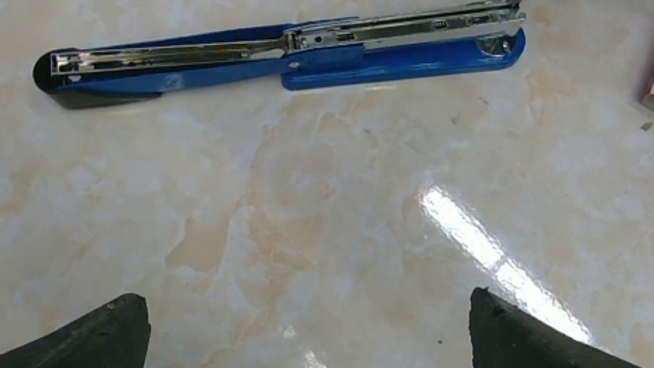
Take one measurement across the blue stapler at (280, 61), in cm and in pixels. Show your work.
True size ≈ 3.4 cm
Edges: (276, 26), (283, 84)
Size in pixels = sqrt((283 - 276)^2 + (84 - 26)^2) = 58 px
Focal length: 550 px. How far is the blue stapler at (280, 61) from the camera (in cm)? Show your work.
Distance from the camera = focal length * true size / size in pixels = 550 * 3.4 / 58 = 32.2 cm
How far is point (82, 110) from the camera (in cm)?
32.6
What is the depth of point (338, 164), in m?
0.325
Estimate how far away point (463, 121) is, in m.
0.334
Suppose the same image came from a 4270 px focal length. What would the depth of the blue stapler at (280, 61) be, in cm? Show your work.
Distance from the camera = focal length * true size / size in pixels = 4270 * 3.4 / 58 = 250.3 cm
